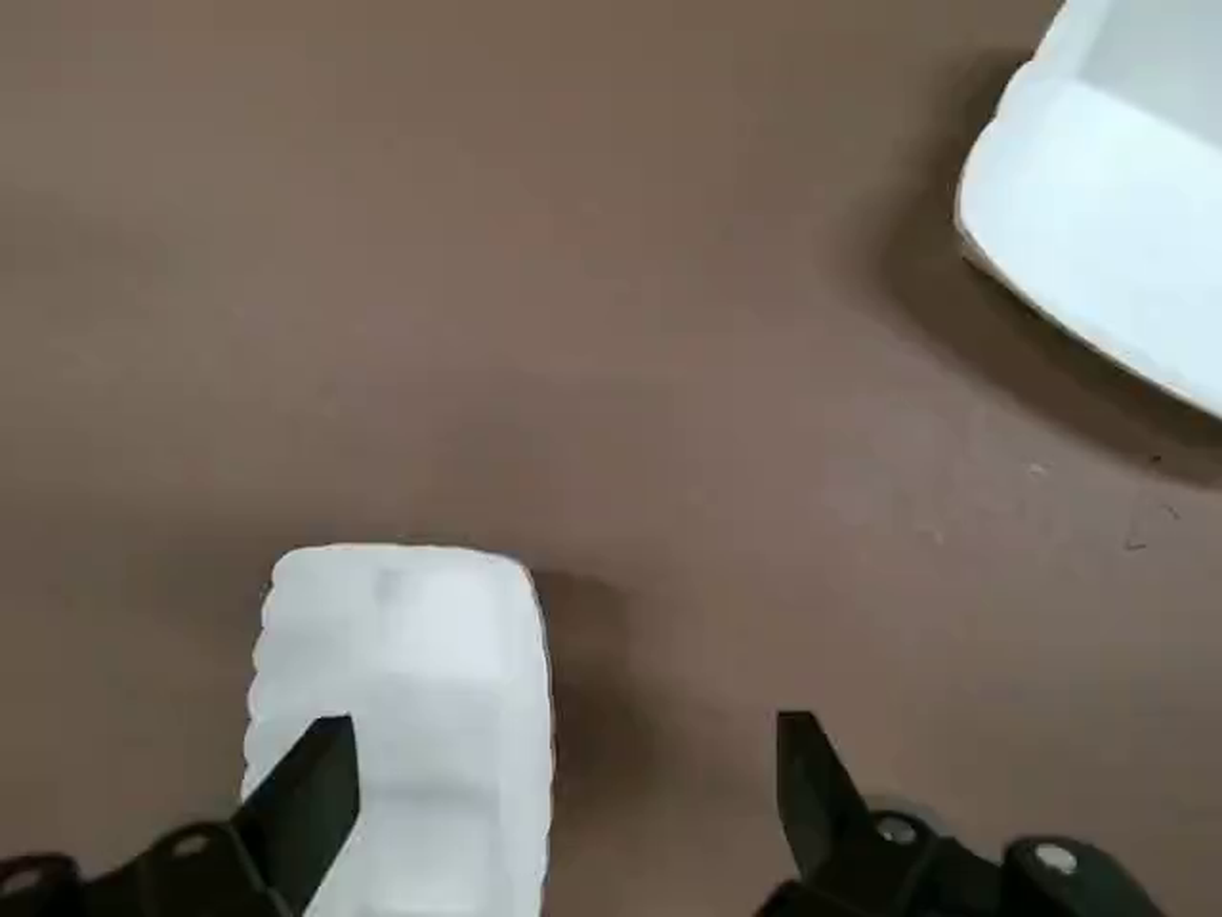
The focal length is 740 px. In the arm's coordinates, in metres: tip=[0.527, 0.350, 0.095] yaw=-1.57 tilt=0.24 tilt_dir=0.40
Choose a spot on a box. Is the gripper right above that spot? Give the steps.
Box: at (1117, 191)
Going straight down, the gripper lands at: (614, 655)
Offset right in the image ≈ 0.166 m
Offset up in the image ≈ 0.147 m
Image right, in the arm's axes = (cos(yaw), sin(yaw)) = (cos(-1.57), sin(-1.57)) = (0.001, -1.000)
Image up, in the arm's axes = (-sin(yaw), cos(yaw)) = (1.000, 0.001)
Move = offset right × image right + offset up × image up = 0.166 × (0.001, -1.000) + 0.147 × (1.000, 0.001) = (0.147, -0.166) m
New position = tip + move = (0.527, 0.350) + (0.147, -0.166) = (0.674, 0.184) m
Length of the move = √(0.147² + (-0.166)²) = 0.222 m
Lined up (within 0.02 m)? 0.222 ≥ 0.02, so no
